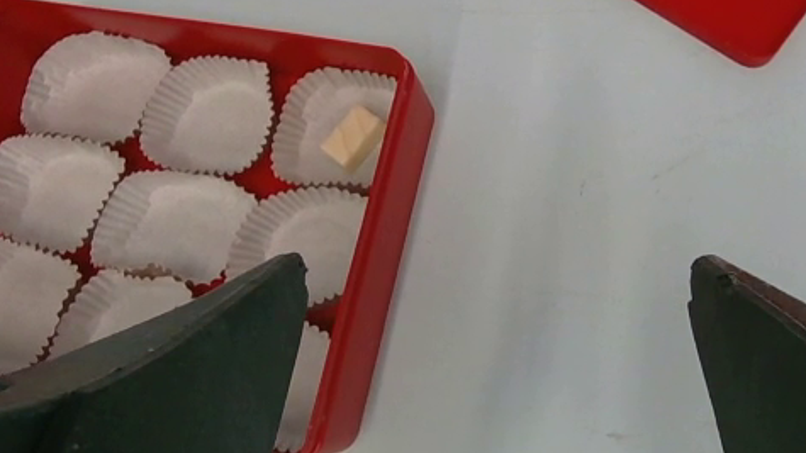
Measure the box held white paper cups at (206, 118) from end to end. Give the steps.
Real size ≈ 6.6 cm
Edge pixels: (201, 171), (213, 56)
Apparent size = √((213 - 201)² + (171 - 56)²) = 116 px
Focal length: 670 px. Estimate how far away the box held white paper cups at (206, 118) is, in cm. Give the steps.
Depth = focal length · real size / apparent size = 670 · 6.6 / 116 = 38.1 cm
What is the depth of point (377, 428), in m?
0.338
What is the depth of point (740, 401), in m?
0.117
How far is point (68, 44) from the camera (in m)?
0.394
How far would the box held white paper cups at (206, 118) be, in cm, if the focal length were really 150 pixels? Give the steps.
Depth = focal length · real size / apparent size = 150 · 6.6 / 116 = 8.5 cm
